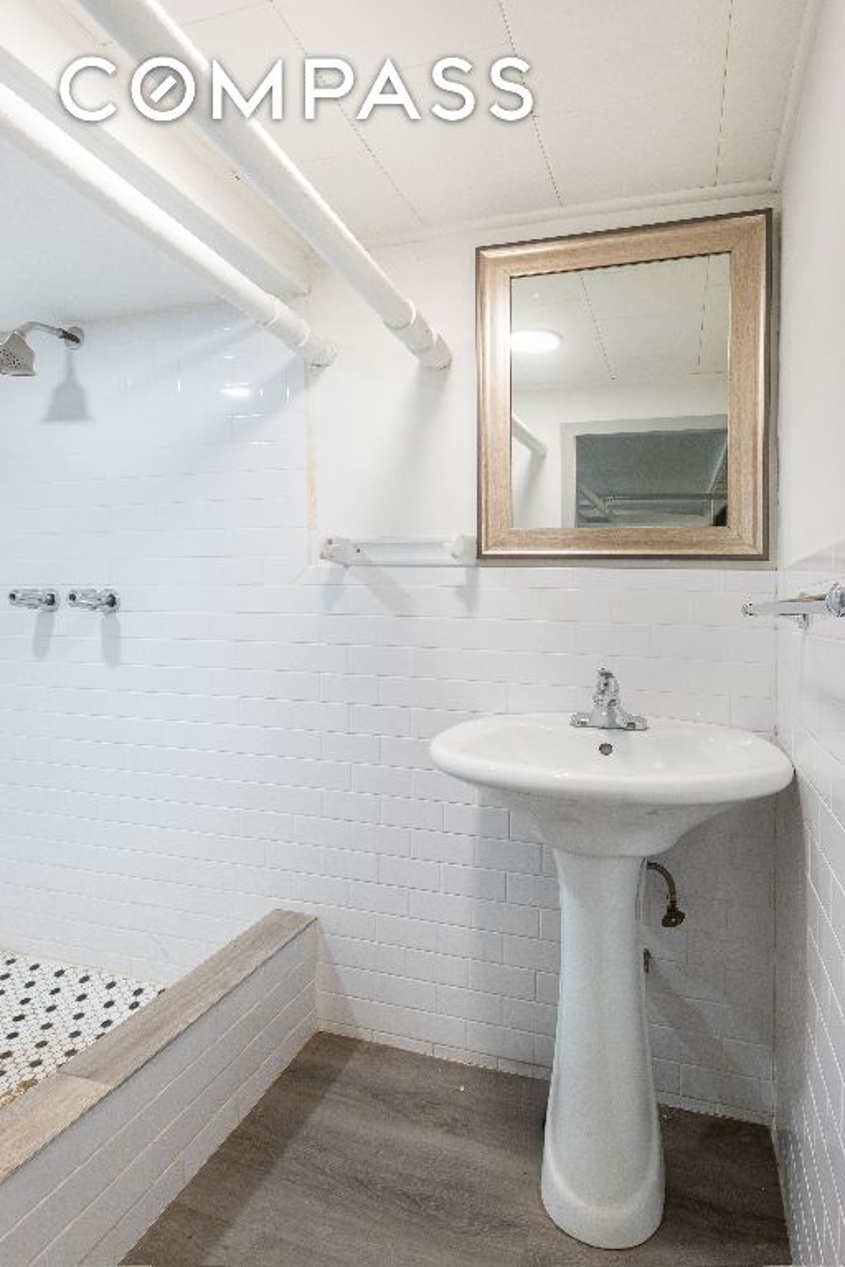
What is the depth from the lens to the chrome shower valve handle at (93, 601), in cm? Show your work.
Opposite edges: (67, 601), (119, 602)
True size across the line of sight ≈ 16.2 cm
Size in the image = √((119 − 67)² + (602 − 601)²) = 52 px
Focal length ≈ 720 px
Distance from the camera = focal length × true size / size in the image = 720 × 16.2 / 52 = 224.3 cm
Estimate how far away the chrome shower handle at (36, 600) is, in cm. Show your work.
Opposite edges: (7, 599), (59, 601)
True size across the line of sight ≈ 16.5 cm
Size in the image = √((59 − 7)² + (601 − 599)²) = 52 px
Distance from the camera = focal length × true size / size in the image = 720 × 16.5 / 52 = 228.5 cm
